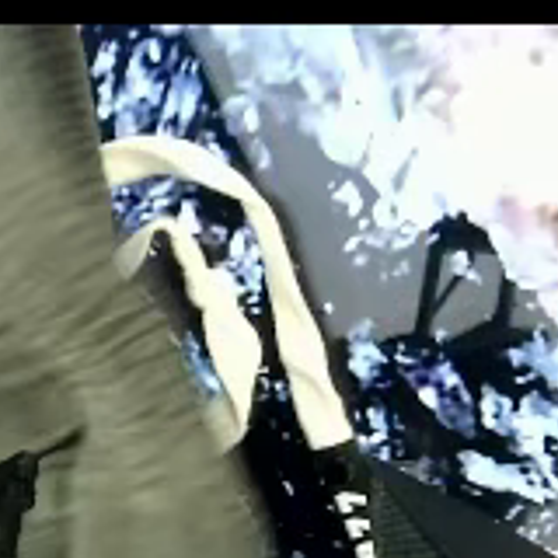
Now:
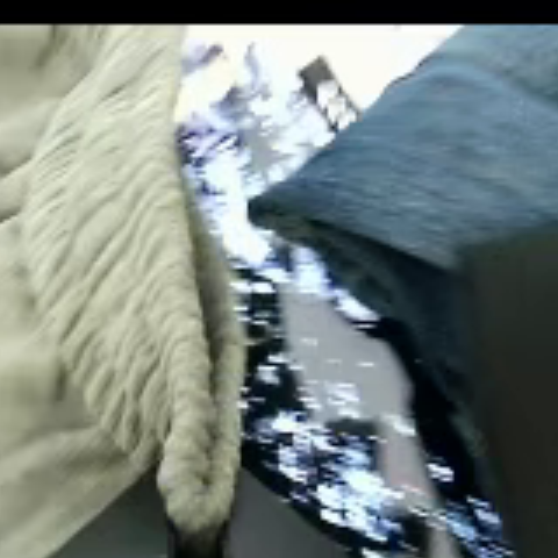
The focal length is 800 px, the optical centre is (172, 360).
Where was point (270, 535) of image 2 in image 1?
on the gripper
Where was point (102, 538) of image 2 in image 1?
on the gripper
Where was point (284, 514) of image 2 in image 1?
on the gripper
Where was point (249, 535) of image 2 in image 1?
on the gripper
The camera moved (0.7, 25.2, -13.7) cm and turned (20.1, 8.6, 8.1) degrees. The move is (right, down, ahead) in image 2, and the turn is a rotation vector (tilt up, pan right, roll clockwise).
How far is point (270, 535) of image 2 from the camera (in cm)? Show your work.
Match in image 1: it moves with the camera, so can't triangulate
Estimated depth ≈ 14.7 cm
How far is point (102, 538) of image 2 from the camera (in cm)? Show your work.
Match in image 1: it moves with the camera, so can't triangulate
Estimated depth ≈ 14.3 cm
